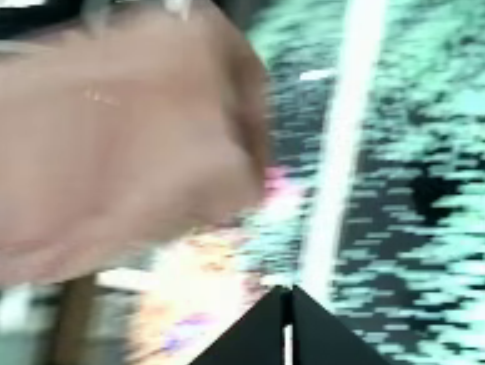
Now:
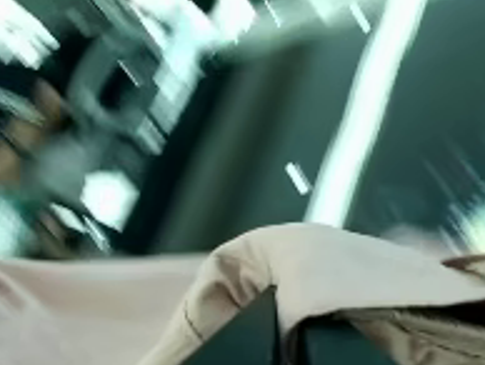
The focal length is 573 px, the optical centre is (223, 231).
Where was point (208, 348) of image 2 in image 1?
on the gripper
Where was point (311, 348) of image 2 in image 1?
on the gripper
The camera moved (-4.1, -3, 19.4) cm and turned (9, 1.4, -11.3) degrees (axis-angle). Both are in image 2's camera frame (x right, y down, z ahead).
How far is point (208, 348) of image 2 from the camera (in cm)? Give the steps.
In image 1: it moves with the camera, so can't triangulate
Depth by eye ≈ 11.8 cm
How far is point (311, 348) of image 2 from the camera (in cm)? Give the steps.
In image 1: it moves with the camera, so can't triangulate
Depth by eye ≈ 12.6 cm
